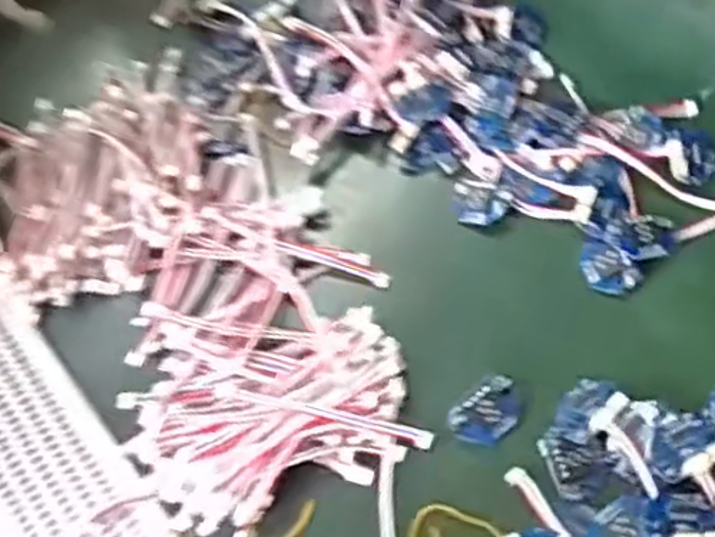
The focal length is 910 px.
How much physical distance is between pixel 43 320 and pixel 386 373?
0.534 ft

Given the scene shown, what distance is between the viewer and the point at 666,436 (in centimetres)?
33.4

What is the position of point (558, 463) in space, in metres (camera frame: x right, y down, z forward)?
(0.079, 0.076, 0.350)

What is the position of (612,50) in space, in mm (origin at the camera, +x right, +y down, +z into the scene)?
(127, -109, 437)

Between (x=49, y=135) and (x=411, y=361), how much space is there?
0.218 meters

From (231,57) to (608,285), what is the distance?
230 millimetres

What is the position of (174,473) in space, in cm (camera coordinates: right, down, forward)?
(-7.1, 8.1, 37.9)

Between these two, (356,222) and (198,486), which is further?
(356,222)

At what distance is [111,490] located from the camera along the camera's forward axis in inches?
15.32

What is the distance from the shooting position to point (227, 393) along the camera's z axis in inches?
15.41

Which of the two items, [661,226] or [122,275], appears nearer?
[661,226]

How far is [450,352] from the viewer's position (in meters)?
0.394

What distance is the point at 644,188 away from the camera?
1.304 ft

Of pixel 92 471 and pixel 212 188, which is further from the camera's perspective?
pixel 212 188

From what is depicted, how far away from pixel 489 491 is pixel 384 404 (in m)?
0.055

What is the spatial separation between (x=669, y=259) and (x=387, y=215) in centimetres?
13.2

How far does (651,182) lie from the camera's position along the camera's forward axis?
1.305 ft

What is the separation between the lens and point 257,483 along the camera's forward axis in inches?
14.45

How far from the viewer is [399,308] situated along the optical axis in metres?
0.406

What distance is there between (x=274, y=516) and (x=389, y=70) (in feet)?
0.691

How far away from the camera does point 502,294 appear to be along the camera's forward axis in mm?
397
